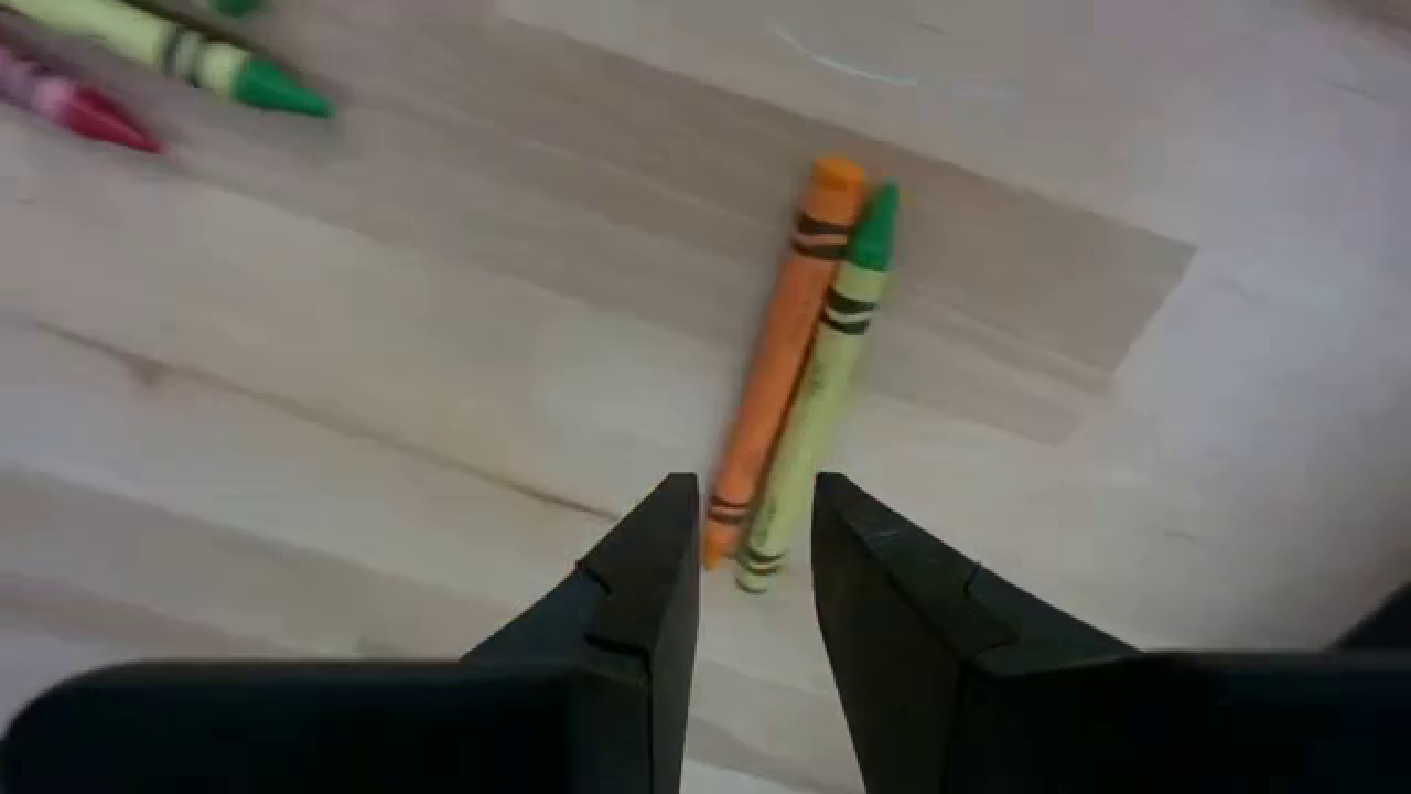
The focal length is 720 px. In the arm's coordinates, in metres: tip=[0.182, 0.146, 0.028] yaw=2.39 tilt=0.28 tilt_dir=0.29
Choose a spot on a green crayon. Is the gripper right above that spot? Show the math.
Green crayon: pixel (821, 378)
Going straight down, the gripper lands at: (789, 390)
Gap right in the image ~ 0.005 m
Gap up in the image ~ 0.003 m
Image right, in the arm's axes = (cos(yaw), sin(yaw)) = (cos(2.39), sin(2.39)) = (-0.731, 0.683)
Image up, in the arm's axes = (-sin(yaw), cos(yaw)) = (-0.683, -0.731)
Move = gap right * image right + gap up * image up = 0.005 * (-0.731, 0.683) + 0.003 * (-0.683, -0.731) = (-0.006, 0.001) m
Goal = tip + move = (0.182, 0.146) + (-0.006, 0.001) = (0.176, 0.147) m
Length of the move = sqrt((-0.006)**2 + 0.001**2) = 0.006 m
Lined up (within 0.02 m)? 0.006 < 0.02, so yes
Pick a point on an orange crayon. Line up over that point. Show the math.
Orange crayon: pixel (774, 351)
Going straight down, the gripper lands at: (789, 390)
Gap right in the image ~ -0.003 m
Gap up in the image ~ 0.008 m
Image right, in the arm's axes = (cos(yaw), sin(yaw)) = (cos(2.39), sin(2.39)) = (-0.731, 0.683)
Image up, in the arm's axes = (-sin(yaw), cos(yaw)) = (-0.683, -0.731)
Move = gap right * image right + gap up * image up = -0.003 * (-0.731, 0.683) + 0.008 * (-0.683, -0.731) = (-0.003, -0.008) m
Goal = tip + move = (0.182, 0.146) + (-0.003, -0.008) = (0.179, 0.138) m
Length of the move = sqrt((-0.003)**2 + (-0.008)**2) = 0.009 m
Lined up before the move (within 0.02 m)? 0.009 < 0.02, so yes
